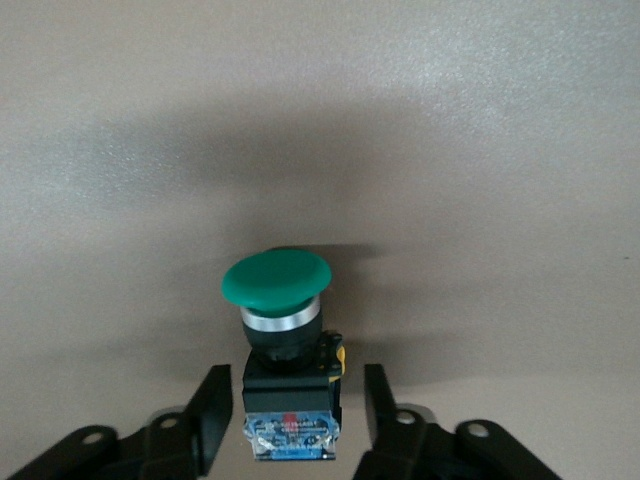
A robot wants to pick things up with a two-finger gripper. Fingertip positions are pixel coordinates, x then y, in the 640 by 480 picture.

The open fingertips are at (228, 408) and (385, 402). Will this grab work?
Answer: Yes

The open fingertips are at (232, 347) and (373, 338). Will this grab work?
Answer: Yes

